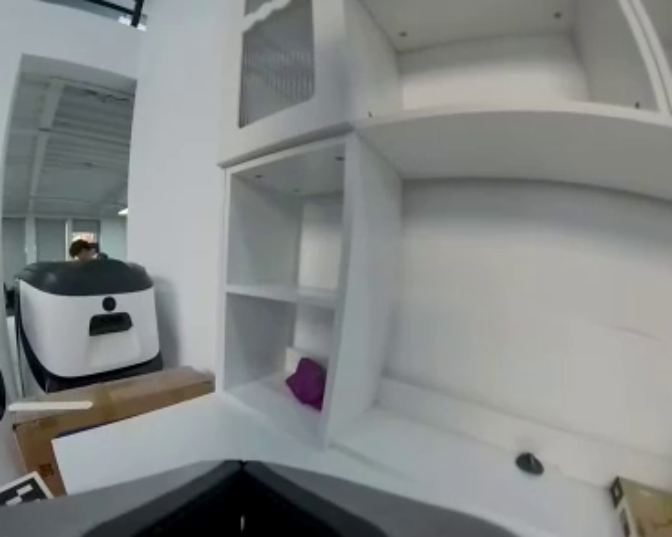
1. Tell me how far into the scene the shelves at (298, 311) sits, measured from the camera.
~731 mm.
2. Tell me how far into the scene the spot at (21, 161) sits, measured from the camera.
~1942 mm.
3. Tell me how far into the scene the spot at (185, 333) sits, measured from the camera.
~1001 mm.
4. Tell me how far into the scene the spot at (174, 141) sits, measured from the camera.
~1076 mm.
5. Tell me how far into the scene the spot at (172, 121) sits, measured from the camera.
~1096 mm.
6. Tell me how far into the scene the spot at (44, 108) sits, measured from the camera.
~1373 mm.
